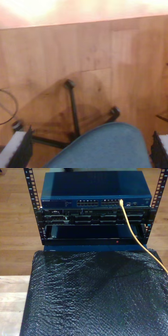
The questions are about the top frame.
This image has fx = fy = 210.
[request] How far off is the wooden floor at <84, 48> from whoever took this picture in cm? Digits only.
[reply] 68.6
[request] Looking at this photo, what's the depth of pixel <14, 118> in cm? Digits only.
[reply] 75.0
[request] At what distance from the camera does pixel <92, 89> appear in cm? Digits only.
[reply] 82.5
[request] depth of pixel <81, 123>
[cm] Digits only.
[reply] 87.3
